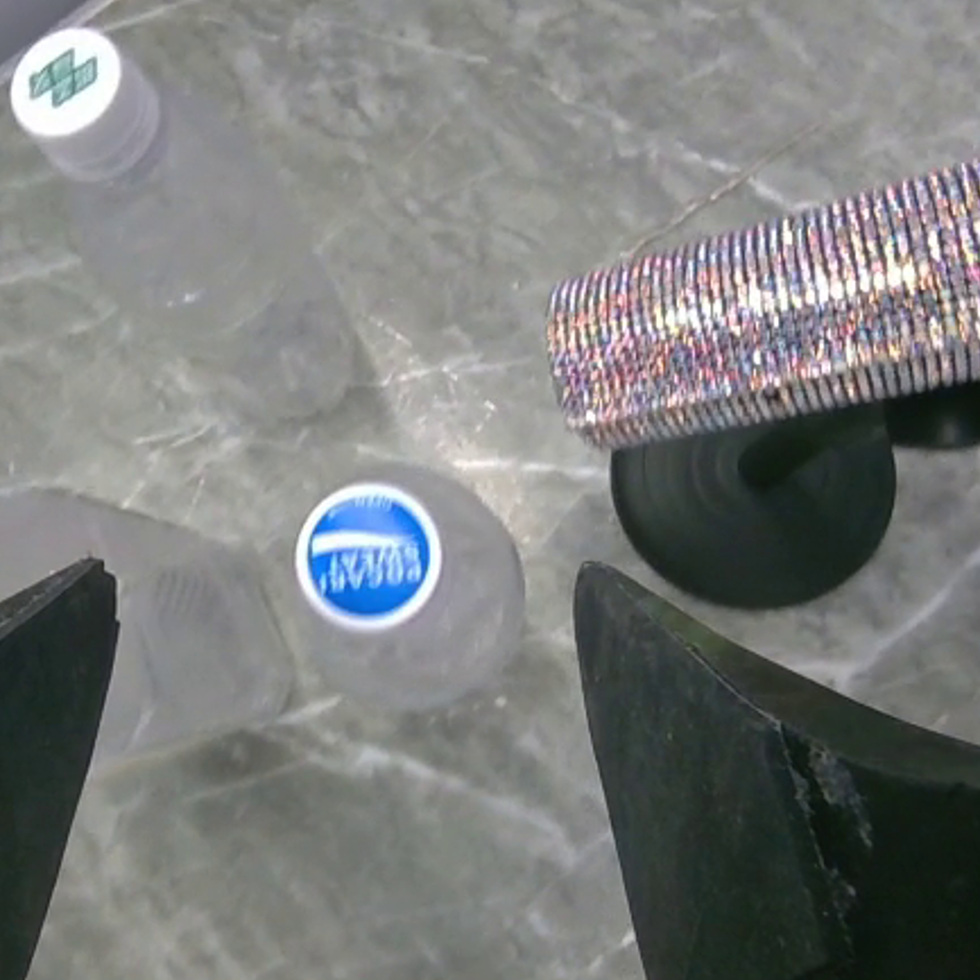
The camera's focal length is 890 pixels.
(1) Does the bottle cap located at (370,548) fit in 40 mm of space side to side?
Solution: Yes.
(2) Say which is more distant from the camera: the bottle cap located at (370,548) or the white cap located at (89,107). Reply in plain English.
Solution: That would be the white cap.
